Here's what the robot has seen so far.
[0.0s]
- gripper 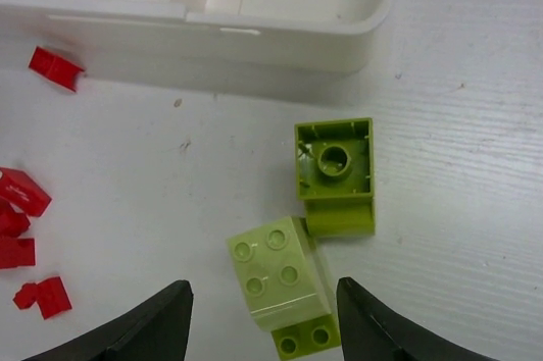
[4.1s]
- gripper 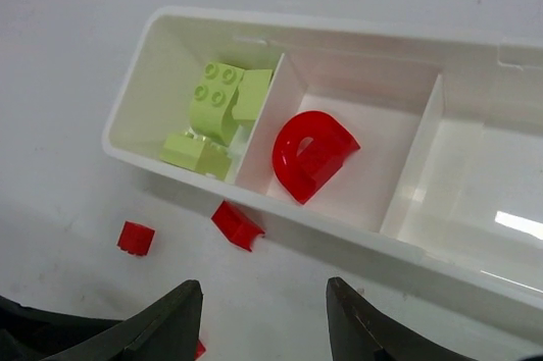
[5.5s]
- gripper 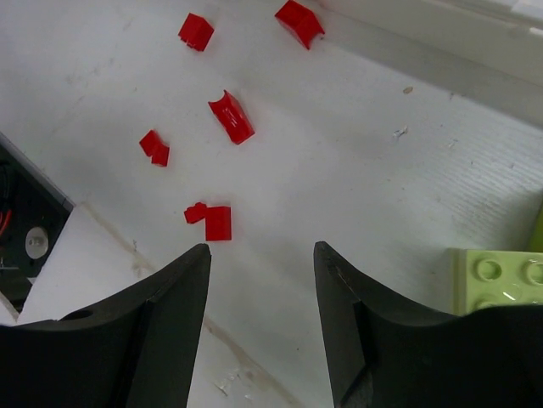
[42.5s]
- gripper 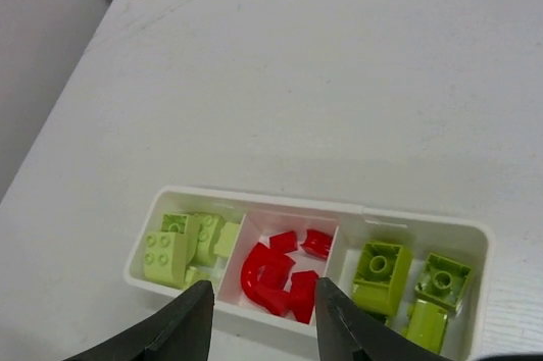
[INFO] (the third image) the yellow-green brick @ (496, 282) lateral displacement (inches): right 3.6
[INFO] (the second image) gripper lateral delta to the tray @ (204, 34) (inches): left 1.5
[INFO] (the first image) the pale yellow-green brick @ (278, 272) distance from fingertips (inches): 0.9
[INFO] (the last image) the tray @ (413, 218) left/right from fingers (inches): right 3.9
